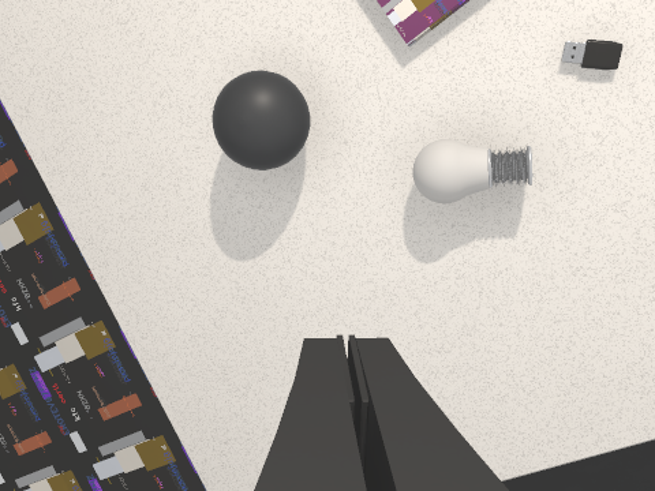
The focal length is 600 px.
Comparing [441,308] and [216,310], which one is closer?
[441,308]

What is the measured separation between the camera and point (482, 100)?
15.70 inches

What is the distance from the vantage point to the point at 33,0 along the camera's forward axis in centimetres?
47.4

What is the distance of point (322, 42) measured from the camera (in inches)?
16.50

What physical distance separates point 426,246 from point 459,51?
13.4cm

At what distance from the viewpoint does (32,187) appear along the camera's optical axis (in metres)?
1.345

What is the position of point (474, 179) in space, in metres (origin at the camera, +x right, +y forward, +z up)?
(0.092, 0.376, 0.041)

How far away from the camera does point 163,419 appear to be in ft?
4.528

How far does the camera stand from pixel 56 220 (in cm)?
134.5

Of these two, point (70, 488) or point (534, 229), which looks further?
point (70, 488)

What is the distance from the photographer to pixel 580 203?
0.396m

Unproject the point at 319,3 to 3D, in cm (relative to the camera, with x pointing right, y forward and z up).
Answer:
(-0.5, 41.4, 16.8)

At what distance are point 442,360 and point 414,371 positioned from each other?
2.4cm

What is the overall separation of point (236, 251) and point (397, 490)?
41.6 cm

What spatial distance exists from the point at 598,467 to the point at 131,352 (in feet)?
3.445

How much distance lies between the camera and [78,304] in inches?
54.24

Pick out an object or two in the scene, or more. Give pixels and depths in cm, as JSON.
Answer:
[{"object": "USB stick", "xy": [594, 53], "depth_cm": 36.9}, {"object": "ball", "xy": [261, 120], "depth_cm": 37.6}, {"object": "bulb", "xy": [467, 169], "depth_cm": 37.5}]
